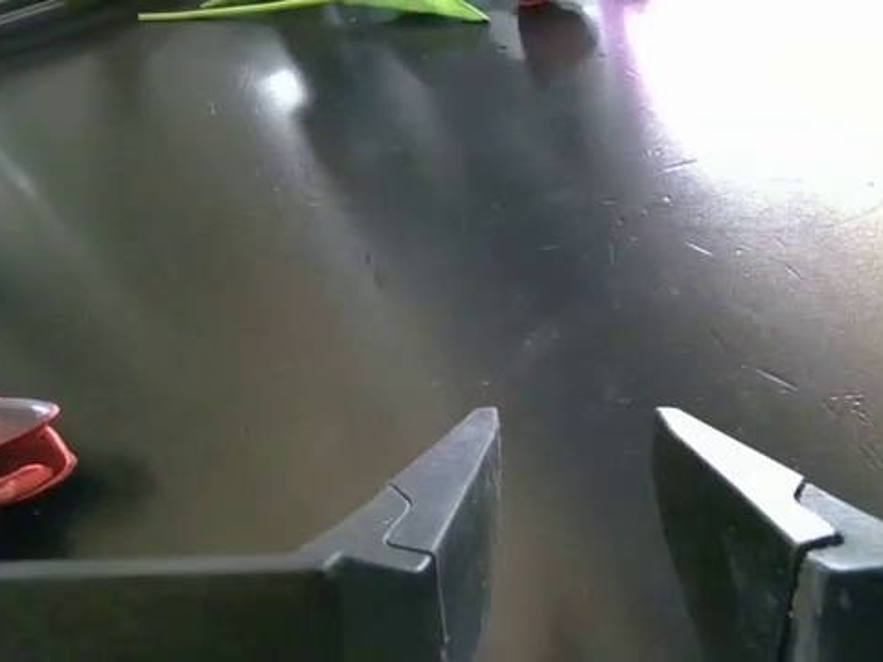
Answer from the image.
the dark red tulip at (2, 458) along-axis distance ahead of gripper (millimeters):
52
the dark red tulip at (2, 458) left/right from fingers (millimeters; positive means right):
-166
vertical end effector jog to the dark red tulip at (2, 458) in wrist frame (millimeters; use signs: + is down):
+39
